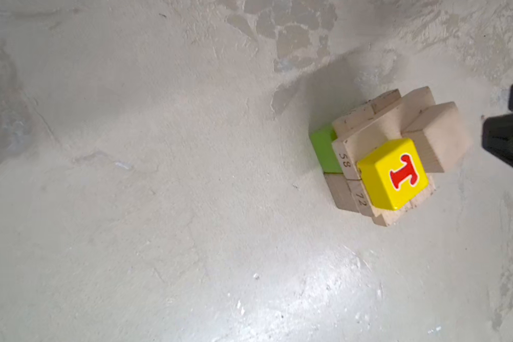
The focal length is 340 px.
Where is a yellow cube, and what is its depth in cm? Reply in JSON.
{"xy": [395, 180], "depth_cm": 19.2}
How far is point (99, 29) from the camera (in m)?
0.208
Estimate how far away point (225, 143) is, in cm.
23.6
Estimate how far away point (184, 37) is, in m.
0.225
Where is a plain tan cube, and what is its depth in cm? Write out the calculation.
Pixel: (437, 134)
Endpoints: (418, 152), (463, 121)
Apparent span = sqrt((463 - 418)^2 + (152 - 121)^2) = 55 px
True span ≈ 3.4 cm
Distance from the camera = focal length * true span / apparent span = 340 * 3.4 / 55 = 21.0 cm
